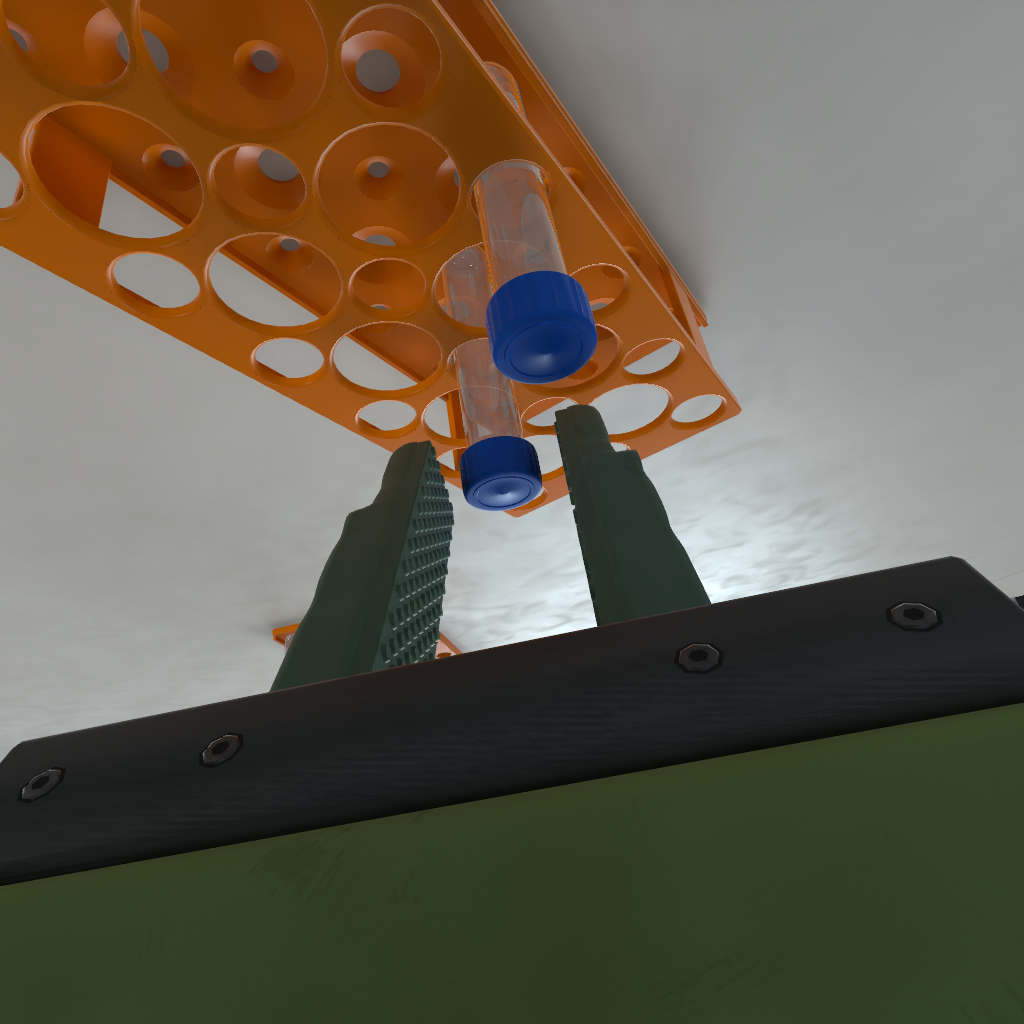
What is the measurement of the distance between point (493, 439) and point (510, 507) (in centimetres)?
2.0

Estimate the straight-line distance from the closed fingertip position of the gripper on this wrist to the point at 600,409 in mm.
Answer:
125

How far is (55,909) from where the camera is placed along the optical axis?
58 mm

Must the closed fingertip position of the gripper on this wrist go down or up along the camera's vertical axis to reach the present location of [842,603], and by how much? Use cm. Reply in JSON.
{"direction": "down", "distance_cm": 2.2}

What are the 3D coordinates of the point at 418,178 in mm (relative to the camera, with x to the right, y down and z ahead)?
(-25, -90, 185)

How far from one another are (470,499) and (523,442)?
0.064 feet

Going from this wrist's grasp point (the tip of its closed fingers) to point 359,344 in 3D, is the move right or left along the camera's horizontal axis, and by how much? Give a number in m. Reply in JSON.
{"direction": "left", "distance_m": 0.049}

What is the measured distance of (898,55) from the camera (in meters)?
0.180

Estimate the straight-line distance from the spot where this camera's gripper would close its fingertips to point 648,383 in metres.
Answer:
0.058

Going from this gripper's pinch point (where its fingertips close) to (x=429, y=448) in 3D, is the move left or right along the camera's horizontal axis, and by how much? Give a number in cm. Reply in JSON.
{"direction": "left", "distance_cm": 1.9}

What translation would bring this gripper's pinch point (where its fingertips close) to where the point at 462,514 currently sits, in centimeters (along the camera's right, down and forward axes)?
(-2.4, 1.4, 17.8)

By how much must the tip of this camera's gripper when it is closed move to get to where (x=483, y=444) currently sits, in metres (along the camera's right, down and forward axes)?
(-0.004, -0.004, -0.018)

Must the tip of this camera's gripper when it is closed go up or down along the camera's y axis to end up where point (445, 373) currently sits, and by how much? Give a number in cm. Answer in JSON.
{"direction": "up", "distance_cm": 2.6}

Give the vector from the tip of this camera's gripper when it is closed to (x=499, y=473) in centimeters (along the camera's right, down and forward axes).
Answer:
(0.0, 0.3, -2.2)

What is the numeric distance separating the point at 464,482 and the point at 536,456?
2.0 cm

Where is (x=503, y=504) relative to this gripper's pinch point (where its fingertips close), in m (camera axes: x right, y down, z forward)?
(0.000, 0.011, -0.009)

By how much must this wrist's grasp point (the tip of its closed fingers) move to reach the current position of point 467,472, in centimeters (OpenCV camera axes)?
(-0.8, 0.3, -1.7)

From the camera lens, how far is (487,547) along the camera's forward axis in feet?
1.325

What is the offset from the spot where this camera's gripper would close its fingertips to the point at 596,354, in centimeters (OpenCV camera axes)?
(3.5, -4.7, 7.4)

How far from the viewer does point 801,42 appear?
0.567 ft
